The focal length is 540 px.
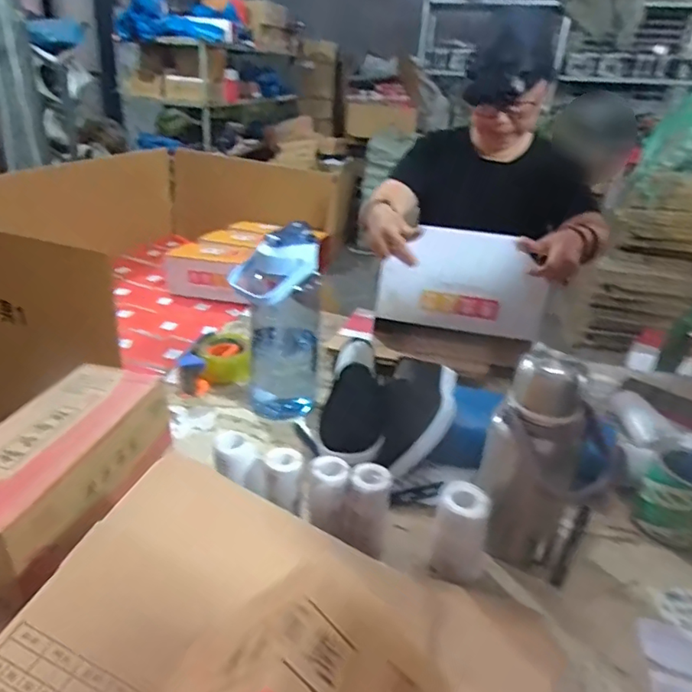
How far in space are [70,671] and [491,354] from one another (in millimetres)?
860

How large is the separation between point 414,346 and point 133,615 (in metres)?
0.773

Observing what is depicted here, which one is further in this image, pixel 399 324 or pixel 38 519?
pixel 399 324

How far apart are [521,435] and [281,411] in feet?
1.427

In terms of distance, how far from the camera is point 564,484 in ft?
1.853

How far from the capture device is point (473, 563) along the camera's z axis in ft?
2.022

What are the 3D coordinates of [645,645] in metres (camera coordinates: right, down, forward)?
(0.306, 0.306, 0.560)

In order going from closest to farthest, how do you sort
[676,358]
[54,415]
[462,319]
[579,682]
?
[579,682] < [54,415] < [462,319] < [676,358]

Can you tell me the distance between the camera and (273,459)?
0.625 m

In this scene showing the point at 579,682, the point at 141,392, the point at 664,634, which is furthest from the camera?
the point at 141,392

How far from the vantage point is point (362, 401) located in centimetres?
79.7

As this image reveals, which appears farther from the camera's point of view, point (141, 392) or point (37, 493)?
point (141, 392)

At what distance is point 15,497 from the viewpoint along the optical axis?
1.707 ft

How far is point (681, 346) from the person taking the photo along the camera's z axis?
54.71 inches

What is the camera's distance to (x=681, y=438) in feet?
2.784

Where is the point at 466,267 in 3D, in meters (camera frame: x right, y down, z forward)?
(0.223, -0.146, 1.034)

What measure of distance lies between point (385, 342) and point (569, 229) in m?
0.398

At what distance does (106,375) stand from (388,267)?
0.553 metres

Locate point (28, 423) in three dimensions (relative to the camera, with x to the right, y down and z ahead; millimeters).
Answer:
(-379, 92, 629)

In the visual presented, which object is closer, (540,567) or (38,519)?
(38,519)

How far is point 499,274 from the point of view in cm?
102.5

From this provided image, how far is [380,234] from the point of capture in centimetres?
107.6

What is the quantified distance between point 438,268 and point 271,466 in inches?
22.39
